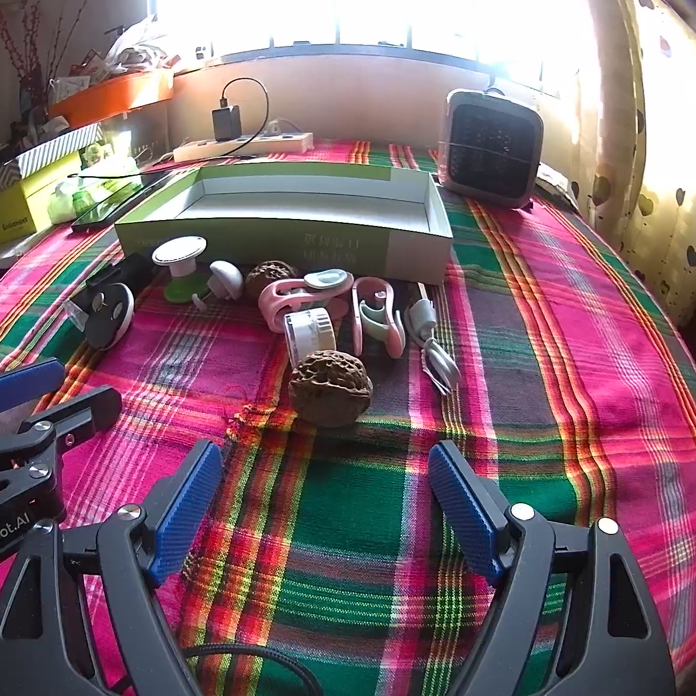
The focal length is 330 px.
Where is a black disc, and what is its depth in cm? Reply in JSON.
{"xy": [111, 316], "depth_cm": 15.7}
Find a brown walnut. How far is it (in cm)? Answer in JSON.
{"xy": [330, 386], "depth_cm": 11.6}
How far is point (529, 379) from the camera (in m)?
0.15
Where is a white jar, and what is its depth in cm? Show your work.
Position in the image: (309, 335)
Endpoints: (287, 342), (333, 332)
Apparent size = sqrt((333 - 287)^2 + (342 - 332)^2) = 47 px
True size: about 2.0 cm
Distance from the camera = focal length * true size / apparent size = 330 * 2.0 / 47 = 14.0 cm
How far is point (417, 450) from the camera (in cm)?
12.3
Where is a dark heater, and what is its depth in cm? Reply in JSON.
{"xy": [491, 148], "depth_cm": 26.6}
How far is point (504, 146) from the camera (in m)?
0.26
